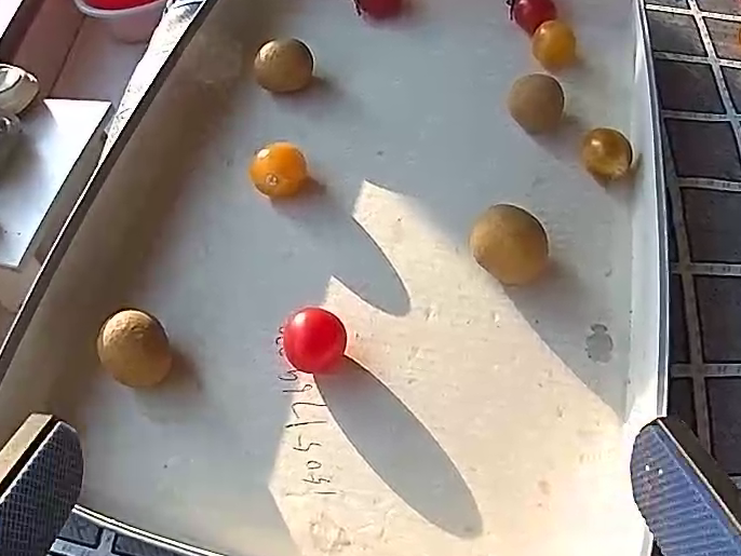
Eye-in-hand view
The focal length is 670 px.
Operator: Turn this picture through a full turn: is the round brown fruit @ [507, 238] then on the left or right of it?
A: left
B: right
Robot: B: right
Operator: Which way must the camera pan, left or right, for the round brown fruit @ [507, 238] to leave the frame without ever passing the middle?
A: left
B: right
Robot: A: left
